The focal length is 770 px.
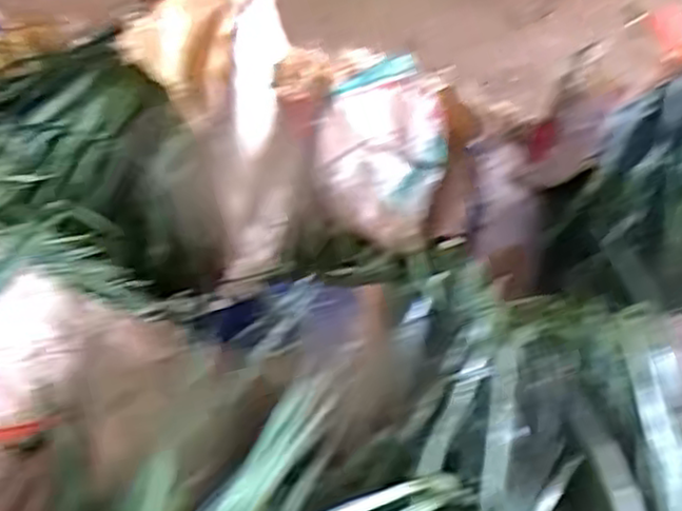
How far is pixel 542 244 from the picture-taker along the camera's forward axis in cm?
113.1

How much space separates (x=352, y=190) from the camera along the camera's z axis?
1.193m

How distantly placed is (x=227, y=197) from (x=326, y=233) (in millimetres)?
156

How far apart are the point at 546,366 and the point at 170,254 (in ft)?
1.923

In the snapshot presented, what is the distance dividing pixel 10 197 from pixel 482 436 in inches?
27.93

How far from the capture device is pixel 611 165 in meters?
1.104

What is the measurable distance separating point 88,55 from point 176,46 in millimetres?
143

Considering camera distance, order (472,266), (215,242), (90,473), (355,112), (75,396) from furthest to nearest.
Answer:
(355,112) > (215,242) > (472,266) > (75,396) > (90,473)

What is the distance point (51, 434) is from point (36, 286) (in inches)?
9.57

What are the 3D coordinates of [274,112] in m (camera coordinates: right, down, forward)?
(-0.110, -0.239, 1.296)

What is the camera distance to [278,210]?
116.2cm

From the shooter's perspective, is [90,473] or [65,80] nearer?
[90,473]

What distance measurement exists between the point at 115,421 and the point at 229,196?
46.2 centimetres

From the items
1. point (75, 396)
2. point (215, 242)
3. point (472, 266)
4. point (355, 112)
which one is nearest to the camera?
point (75, 396)

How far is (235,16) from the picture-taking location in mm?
1266

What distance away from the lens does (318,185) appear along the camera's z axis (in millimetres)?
1189

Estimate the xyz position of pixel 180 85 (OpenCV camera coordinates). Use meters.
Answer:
(-0.246, -0.261, 1.203)

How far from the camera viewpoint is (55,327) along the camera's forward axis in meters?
0.905

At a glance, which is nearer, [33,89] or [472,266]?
[472,266]

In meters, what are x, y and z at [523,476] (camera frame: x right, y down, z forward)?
(0.151, 0.184, 0.634)

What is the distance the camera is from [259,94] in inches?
50.08

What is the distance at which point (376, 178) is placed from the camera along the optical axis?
1.221 m

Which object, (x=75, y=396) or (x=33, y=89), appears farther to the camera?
(x=33, y=89)
